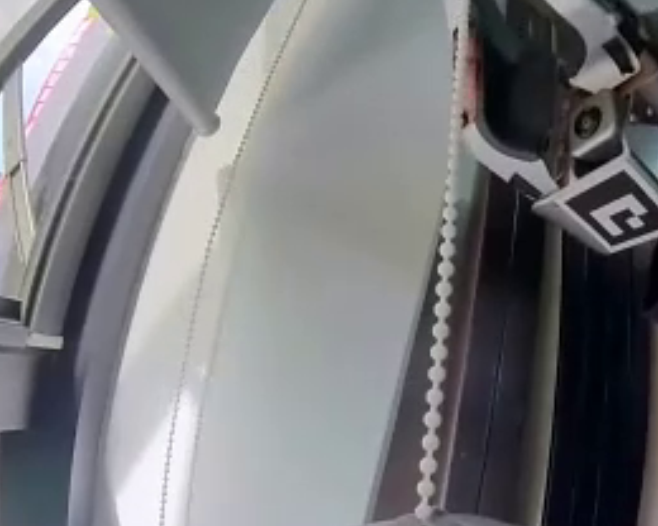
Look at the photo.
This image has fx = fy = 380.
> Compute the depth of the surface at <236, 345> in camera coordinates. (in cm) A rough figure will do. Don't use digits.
Thirty centimetres
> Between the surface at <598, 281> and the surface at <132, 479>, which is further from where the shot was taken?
The surface at <598, 281>
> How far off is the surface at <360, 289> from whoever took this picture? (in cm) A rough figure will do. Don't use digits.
Twenty-nine centimetres
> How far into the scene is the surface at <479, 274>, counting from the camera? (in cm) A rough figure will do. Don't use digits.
Thirty-three centimetres
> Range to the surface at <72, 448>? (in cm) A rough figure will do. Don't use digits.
Twenty-eight centimetres
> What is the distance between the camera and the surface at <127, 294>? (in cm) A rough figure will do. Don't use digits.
Thirty-three centimetres
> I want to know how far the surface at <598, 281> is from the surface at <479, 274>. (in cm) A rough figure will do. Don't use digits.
Seventeen centimetres
